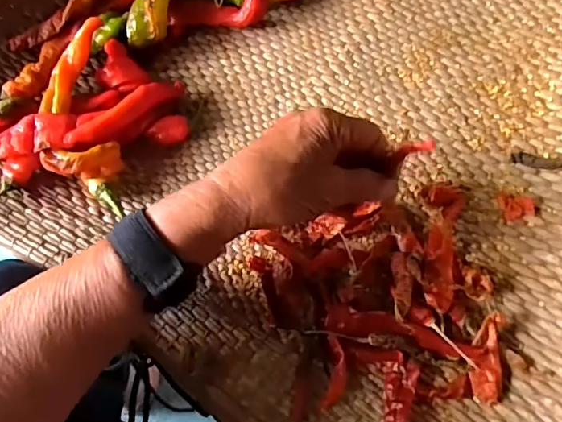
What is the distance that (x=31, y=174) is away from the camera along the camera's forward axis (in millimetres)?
380

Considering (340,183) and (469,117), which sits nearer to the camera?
(340,183)

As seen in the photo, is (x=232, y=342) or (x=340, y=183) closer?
(x=340, y=183)

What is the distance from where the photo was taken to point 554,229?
1.216ft

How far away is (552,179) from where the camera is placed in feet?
1.285

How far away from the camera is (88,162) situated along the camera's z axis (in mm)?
362

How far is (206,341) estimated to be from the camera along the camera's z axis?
341 mm

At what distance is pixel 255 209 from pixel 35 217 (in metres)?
0.212

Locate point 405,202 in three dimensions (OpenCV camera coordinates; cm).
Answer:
(10.1, -0.8, 39.1)

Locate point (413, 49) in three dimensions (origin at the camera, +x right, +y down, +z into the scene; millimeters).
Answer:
(126, -155, 446)

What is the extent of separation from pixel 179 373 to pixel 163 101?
21.9 centimetres

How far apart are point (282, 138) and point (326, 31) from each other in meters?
0.233

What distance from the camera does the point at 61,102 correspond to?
1.264ft

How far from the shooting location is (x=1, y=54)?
411 mm

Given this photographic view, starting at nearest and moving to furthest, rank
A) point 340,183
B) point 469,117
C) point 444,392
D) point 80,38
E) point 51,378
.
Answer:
point 51,378
point 340,183
point 444,392
point 80,38
point 469,117

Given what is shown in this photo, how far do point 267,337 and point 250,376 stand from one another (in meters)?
0.030

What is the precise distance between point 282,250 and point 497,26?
12.47 inches

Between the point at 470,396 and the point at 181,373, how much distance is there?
0.642 feet

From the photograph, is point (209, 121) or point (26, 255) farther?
point (209, 121)

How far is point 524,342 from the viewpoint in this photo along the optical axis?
1.133 ft

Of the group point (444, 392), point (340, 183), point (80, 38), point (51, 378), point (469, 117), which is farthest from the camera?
point (469, 117)

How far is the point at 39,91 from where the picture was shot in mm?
393

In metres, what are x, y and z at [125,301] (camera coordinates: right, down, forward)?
(-0.081, 0.046, 0.251)
